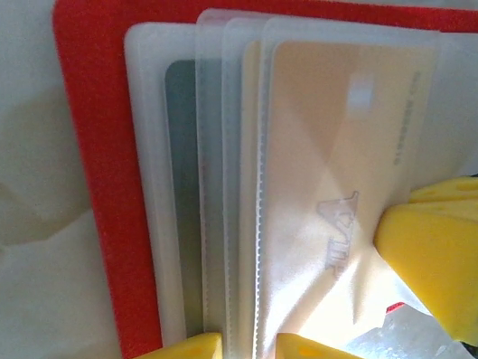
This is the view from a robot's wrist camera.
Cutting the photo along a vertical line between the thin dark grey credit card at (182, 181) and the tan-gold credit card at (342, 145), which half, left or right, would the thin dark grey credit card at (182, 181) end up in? left
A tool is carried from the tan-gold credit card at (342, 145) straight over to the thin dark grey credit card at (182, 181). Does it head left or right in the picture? left
